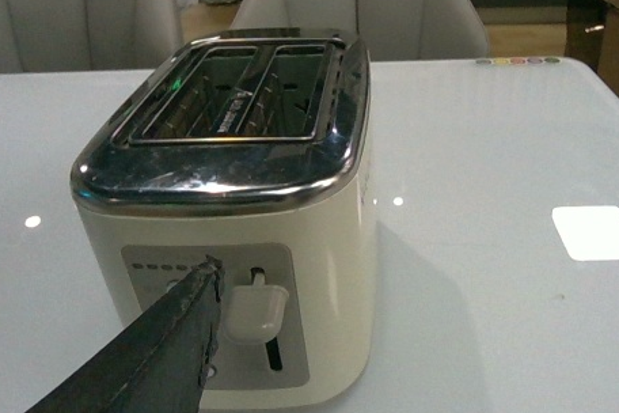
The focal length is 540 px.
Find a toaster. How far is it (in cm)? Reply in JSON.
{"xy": [234, 220], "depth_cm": 25.2}
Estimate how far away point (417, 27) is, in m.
1.023
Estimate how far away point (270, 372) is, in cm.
30.6
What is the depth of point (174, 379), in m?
0.081
